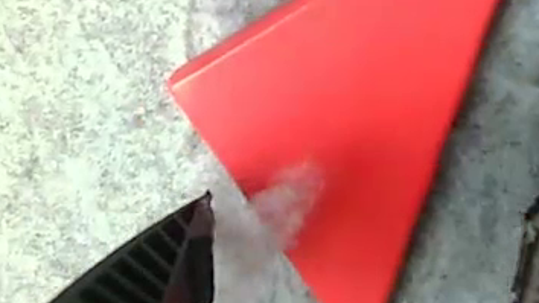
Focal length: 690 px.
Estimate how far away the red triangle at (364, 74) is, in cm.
11.9
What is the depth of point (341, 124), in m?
0.122
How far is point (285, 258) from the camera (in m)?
0.142
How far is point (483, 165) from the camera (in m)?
0.128
